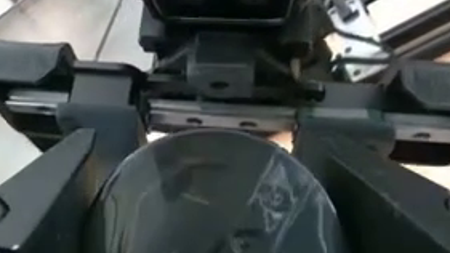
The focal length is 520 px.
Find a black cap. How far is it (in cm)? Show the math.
Pixel: (212, 236)
Opposite edges: (85, 238), (343, 238)
Apparent span = 343 - 85 = 258 px
Actual span ≈ 4.0 cm
Distance from the camera = focal length · actual span / apparent span = 520 · 4.0 / 258 = 8.1 cm
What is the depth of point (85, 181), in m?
0.09
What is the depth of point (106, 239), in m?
0.08
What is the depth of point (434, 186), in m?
0.08
